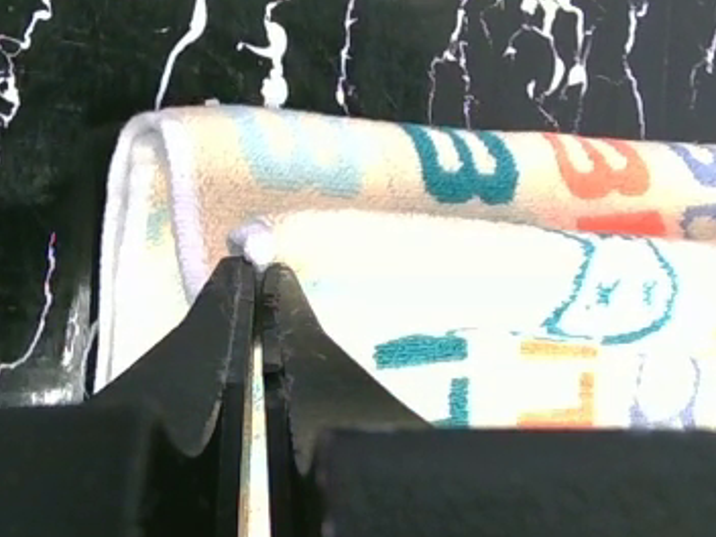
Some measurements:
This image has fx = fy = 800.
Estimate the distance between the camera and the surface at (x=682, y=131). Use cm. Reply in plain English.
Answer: I'd estimate 33.5 centimeters.
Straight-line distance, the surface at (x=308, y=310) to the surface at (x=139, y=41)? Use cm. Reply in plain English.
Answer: Approximately 12.6 centimeters.
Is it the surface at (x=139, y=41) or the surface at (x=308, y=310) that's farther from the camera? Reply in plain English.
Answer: The surface at (x=139, y=41) is further away.
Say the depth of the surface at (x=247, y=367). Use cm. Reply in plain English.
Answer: Roughly 9.8 centimeters from the viewpoint.
